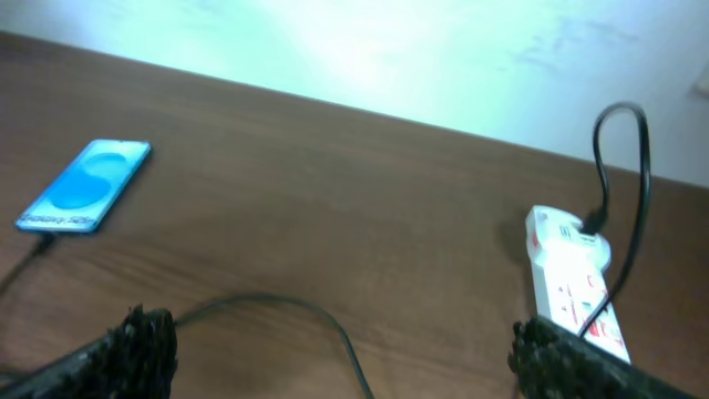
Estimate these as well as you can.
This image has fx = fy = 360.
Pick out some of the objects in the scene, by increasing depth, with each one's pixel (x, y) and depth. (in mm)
black cable: [195, 315]; 309 mm
black cable: [47, 241]; 347 mm
white power strip: [568, 265]; 349 mm
blue smartphone: [78, 200]; 380 mm

